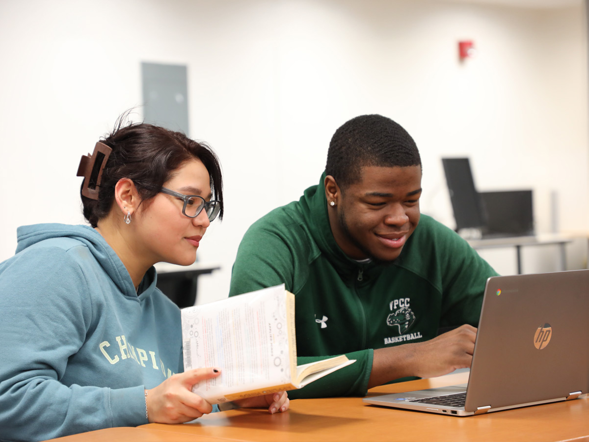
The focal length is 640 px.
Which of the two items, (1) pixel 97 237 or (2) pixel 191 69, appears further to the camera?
(2) pixel 191 69

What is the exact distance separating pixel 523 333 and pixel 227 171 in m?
3.25

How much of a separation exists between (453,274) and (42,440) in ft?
3.60

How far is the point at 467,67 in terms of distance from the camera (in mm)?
5623

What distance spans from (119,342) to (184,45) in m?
3.22

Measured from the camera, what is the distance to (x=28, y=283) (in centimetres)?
104

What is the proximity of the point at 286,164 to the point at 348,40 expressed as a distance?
1166 mm

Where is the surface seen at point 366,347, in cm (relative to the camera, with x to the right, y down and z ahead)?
(18, 32, 164)

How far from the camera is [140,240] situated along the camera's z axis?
1.30m

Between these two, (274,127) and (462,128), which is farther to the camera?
(462,128)

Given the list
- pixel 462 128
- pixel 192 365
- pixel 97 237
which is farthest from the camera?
pixel 462 128

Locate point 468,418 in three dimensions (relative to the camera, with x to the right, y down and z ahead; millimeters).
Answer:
(269, 307, 1010)

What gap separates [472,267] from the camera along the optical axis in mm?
1723

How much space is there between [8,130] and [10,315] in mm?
2774

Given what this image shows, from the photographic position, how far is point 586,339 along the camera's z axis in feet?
3.83

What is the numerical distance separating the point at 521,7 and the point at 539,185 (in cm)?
164

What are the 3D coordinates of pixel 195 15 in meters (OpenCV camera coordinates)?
(-0.64, -1.32, 4.14)

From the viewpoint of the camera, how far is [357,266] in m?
1.64

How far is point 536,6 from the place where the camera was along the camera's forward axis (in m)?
6.03

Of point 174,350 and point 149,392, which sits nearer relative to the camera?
point 149,392

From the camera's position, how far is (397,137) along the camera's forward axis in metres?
1.54

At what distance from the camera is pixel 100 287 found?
3.83 feet

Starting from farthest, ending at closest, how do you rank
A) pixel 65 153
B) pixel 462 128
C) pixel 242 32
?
pixel 462 128
pixel 242 32
pixel 65 153
